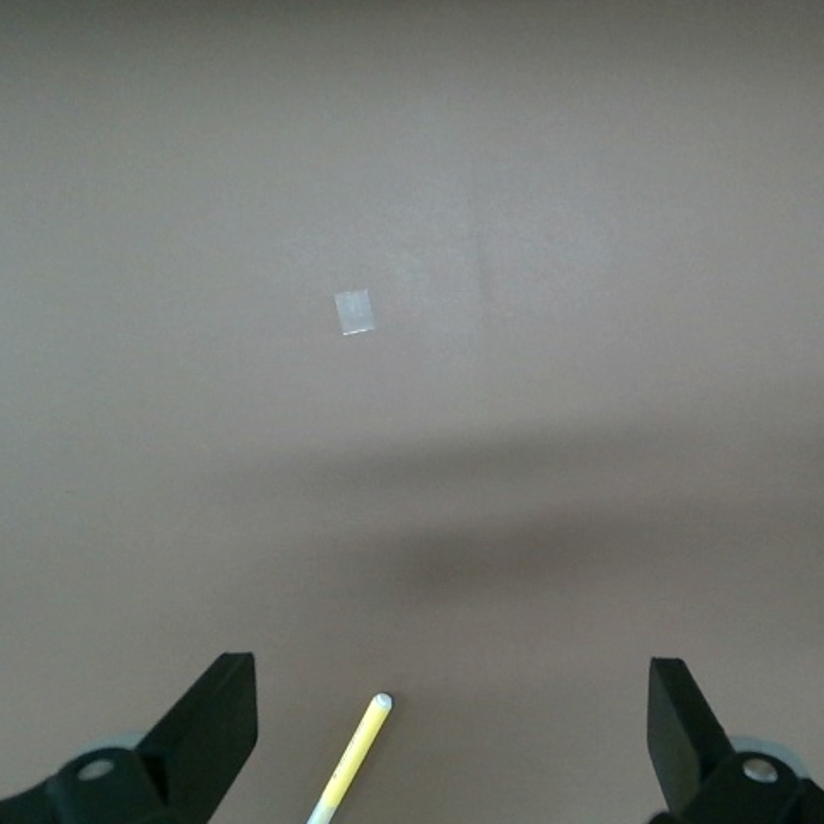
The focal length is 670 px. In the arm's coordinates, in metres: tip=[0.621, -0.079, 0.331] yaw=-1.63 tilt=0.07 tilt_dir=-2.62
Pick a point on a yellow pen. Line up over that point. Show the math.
Yellow pen: pixel (378, 711)
Spot straight below the gripper: (466, 439)
Gap right in the image ≈ -0.075 m
Gap up in the image ≈ -0.210 m
Image right, in the arm's axes = (cos(yaw), sin(yaw)) = (cos(-1.63), sin(-1.63)) = (-0.059, -0.998)
Image up, in the arm's axes = (-sin(yaw), cos(yaw)) = (0.998, -0.059)
Move = gap right × image right + gap up × image up = -0.075 × (-0.059, -0.998) + (-0.210) × (0.998, -0.059) = (-0.205, 0.087) m
Goal = tip + move = (0.621, -0.079) + (-0.205, 0.087) = (0.416, 0.008) m
Length of the move = √((-0.205)² + 0.087²) = 0.223 m
Lined up to begin with (within 0.02 m)? 0.223 ≥ 0.02, so no
